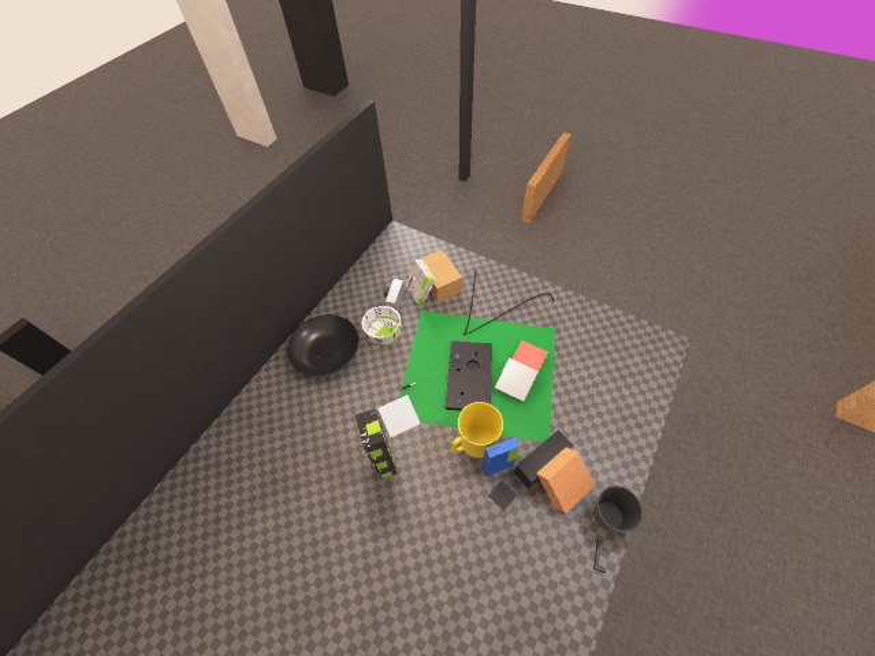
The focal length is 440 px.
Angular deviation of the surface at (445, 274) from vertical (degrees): 90°
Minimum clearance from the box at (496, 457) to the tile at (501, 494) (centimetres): 2.0 centimeters
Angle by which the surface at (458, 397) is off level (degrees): 1°
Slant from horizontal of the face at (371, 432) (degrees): 0°
